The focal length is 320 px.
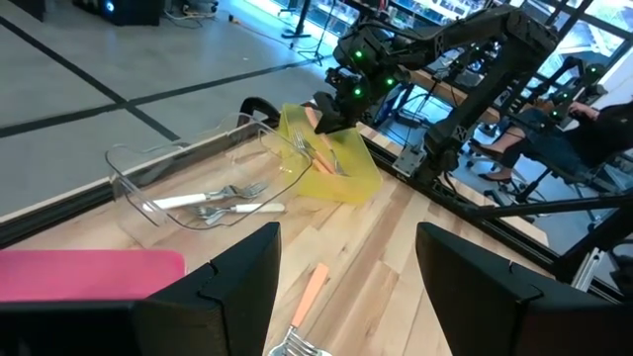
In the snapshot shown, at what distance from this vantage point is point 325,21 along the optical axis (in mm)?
4616

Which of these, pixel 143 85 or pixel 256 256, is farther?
pixel 143 85

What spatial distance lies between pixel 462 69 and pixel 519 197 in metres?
1.269

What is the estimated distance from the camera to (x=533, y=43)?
0.586m

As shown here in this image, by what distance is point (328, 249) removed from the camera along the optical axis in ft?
1.735

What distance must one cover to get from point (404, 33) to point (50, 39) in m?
2.794

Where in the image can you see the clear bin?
(134, 178)

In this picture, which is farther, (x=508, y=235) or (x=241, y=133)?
(x=508, y=235)

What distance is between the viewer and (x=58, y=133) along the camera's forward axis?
163.0 cm

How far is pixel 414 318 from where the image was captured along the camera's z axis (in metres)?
0.483

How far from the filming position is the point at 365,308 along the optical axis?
46.5 centimetres

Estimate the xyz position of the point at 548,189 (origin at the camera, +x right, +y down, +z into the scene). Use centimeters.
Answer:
(212.7, 7.7, 295.2)

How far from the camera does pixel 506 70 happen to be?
626 mm

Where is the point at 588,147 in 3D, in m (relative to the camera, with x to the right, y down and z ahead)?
(1.780, -0.220, 2.096)

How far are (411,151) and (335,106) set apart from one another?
1.213ft

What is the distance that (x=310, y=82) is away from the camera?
11.494 ft

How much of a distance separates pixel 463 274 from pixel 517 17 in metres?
0.663
